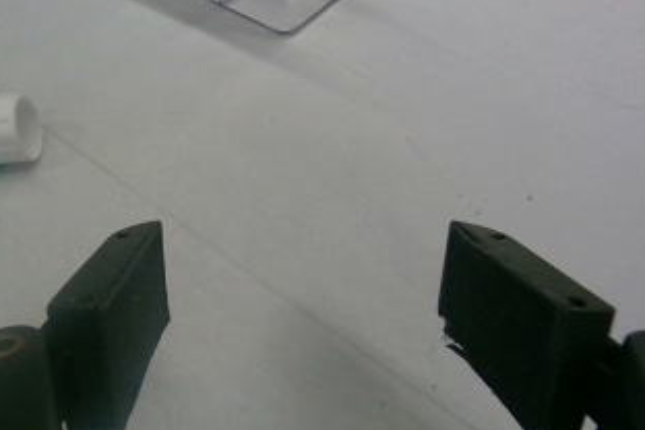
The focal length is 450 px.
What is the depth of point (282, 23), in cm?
22.6
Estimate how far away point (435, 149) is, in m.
0.18
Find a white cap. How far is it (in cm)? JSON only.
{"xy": [7, 129], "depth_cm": 15.6}
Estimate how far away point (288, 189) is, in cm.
17.0
